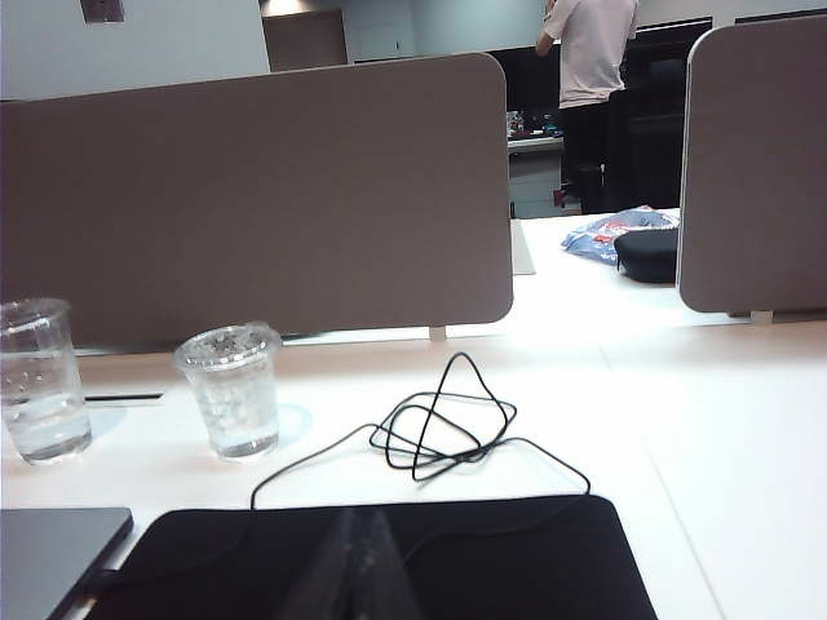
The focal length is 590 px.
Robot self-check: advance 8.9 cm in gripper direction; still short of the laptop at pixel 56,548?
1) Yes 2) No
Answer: 1)
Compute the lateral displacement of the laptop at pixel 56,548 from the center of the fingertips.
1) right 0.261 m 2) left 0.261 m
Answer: 2)
